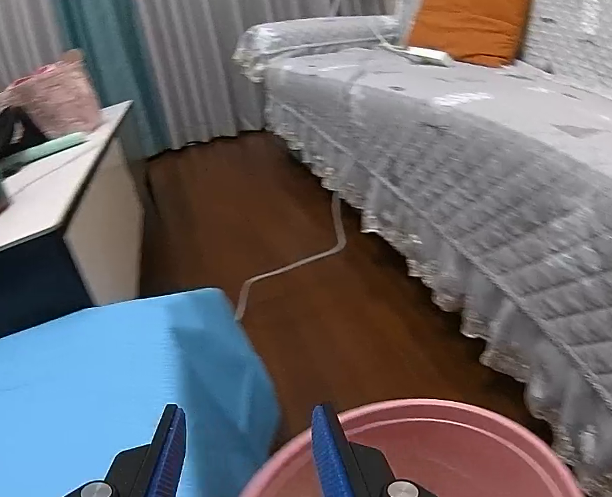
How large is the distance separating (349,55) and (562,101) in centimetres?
93.9

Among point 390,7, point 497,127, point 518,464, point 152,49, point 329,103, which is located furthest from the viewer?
point 390,7

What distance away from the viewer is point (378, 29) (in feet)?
5.256

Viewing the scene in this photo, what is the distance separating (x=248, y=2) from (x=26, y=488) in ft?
7.346

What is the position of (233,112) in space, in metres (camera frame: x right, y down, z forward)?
(-0.370, -0.756, 2.134)

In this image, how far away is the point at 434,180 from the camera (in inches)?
25.61

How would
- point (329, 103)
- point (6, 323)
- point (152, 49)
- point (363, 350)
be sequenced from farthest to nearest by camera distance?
point (152, 49) > point (329, 103) > point (363, 350) > point (6, 323)

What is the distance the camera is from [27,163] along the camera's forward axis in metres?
0.665

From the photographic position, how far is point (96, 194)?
0.511 meters

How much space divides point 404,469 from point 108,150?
68.9cm

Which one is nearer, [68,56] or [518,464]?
[518,464]

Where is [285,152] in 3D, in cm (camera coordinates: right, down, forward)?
(-8.5, -43.1, 180.0)

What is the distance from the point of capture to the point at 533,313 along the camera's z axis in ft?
1.557

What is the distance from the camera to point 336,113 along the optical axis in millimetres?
964

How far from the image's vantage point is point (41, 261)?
340 mm

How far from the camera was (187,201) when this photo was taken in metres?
1.457

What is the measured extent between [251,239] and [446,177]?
2.133ft

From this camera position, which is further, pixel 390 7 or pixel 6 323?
pixel 390 7

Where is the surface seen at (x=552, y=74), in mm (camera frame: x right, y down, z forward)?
(702, -513, 926)

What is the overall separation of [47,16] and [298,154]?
152.1 centimetres

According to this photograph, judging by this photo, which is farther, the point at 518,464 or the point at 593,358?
the point at 593,358

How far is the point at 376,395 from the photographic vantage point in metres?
0.636

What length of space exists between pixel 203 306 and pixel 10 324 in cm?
21.9
